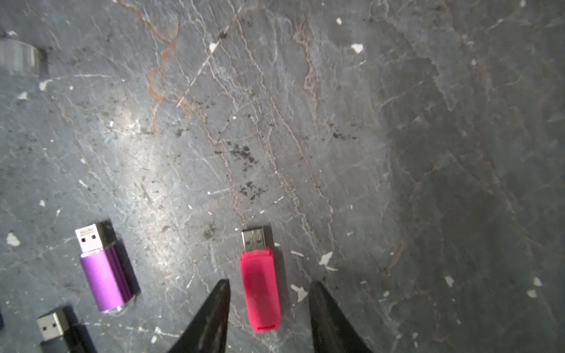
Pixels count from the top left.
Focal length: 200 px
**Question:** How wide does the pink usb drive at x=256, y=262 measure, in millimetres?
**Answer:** About 18 millimetres, judging by the image.

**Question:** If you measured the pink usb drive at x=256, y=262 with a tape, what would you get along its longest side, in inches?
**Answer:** Estimated 2.1 inches.

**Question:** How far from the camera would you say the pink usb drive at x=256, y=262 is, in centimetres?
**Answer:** Close to 10.7 centimetres.

